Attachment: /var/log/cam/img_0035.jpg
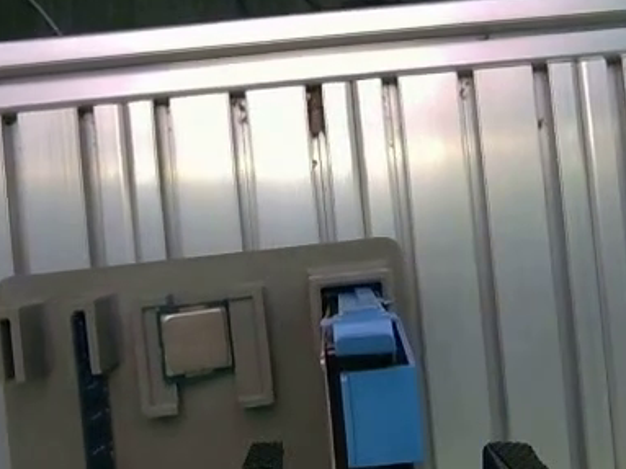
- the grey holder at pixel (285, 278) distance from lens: 33 cm
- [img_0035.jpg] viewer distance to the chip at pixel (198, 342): 32 cm
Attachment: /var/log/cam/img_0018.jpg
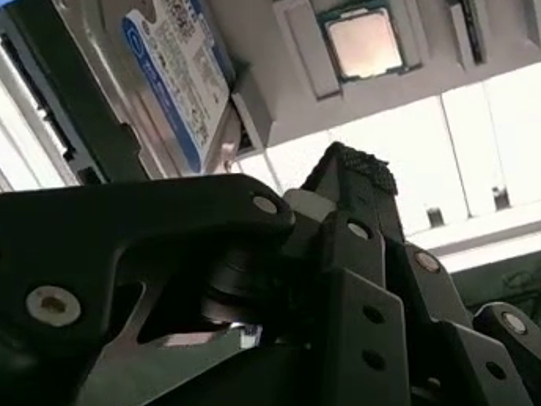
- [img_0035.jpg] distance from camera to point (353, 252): 33 cm
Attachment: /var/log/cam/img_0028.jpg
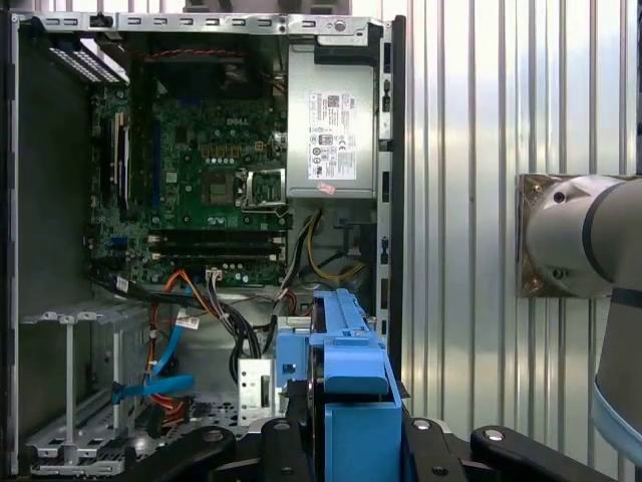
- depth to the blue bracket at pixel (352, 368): 12 cm
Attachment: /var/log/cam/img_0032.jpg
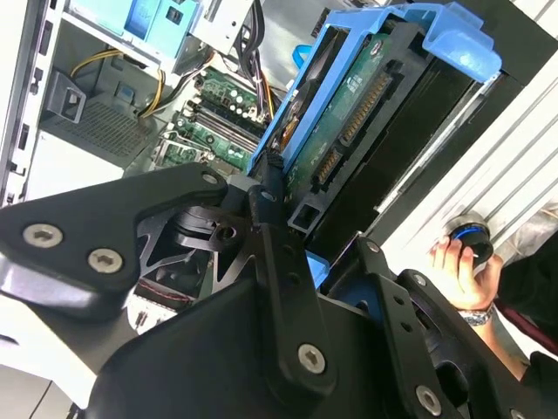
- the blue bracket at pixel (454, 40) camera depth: 10 cm
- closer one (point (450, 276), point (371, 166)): Point (371, 166)
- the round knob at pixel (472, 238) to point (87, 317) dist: 56 cm
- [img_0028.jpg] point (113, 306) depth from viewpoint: 42 cm
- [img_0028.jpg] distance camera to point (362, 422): 11 cm
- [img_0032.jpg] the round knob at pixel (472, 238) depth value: 51 cm
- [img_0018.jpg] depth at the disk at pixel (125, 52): 20 cm
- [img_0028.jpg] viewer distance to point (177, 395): 42 cm
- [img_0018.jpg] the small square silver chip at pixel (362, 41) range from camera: 31 cm
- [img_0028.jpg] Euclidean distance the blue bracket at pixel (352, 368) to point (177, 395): 36 cm
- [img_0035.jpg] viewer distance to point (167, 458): 33 cm
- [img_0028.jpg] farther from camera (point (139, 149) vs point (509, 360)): Point (509, 360)
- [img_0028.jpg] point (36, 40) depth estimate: 37 cm
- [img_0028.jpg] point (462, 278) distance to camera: 52 cm
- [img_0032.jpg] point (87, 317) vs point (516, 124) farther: Point (516, 124)
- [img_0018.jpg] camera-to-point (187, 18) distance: 27 cm
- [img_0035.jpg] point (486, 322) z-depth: 34 cm
